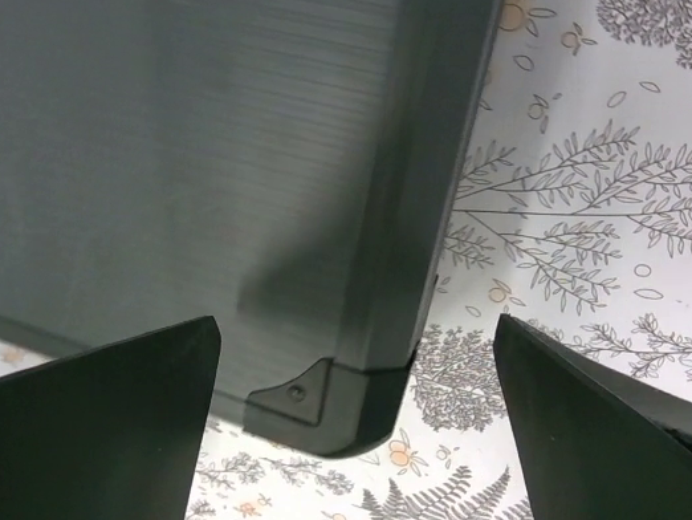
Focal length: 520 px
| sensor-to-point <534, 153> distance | 22 cm |
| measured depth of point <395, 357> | 16 cm |
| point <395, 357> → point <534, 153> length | 11 cm |
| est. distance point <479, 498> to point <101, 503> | 25 cm |
